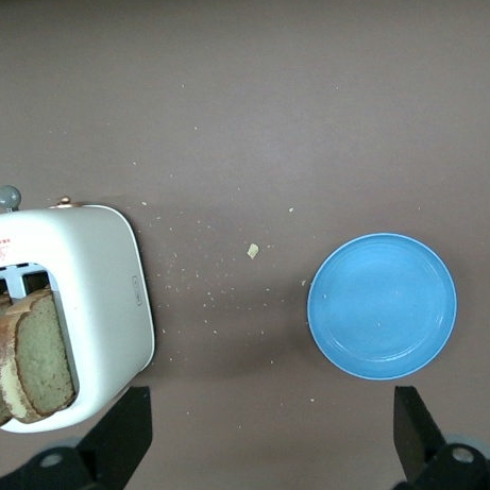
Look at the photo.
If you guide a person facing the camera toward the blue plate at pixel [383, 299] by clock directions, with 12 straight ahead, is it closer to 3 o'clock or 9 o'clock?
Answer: 9 o'clock
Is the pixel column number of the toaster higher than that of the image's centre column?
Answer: no
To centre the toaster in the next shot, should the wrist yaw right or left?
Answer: left
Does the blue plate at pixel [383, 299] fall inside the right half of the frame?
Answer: yes
